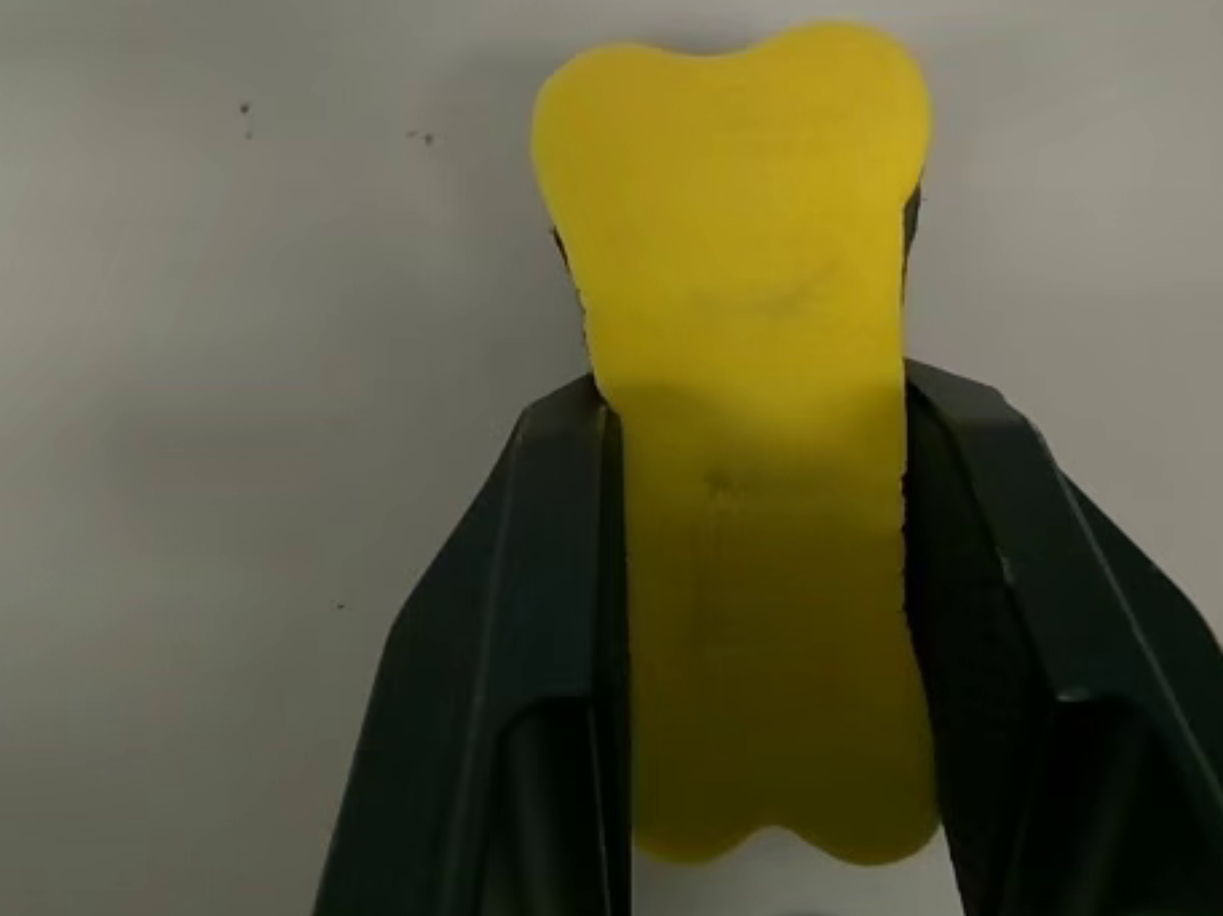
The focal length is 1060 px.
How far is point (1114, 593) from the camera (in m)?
0.066
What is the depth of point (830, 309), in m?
0.084
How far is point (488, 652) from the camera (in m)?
0.062
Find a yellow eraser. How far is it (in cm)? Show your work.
Pixel: (723, 191)
Opposite edges: (729, 55), (738, 840)
Size in pixels = sqrt((738 - 729)^2 + (840 - 55)^2) = 785 px
Real size ≈ 6.3 cm
Depth = focal length * real size / size in pixels = 1060 * 6.3 / 785 = 8.5 cm
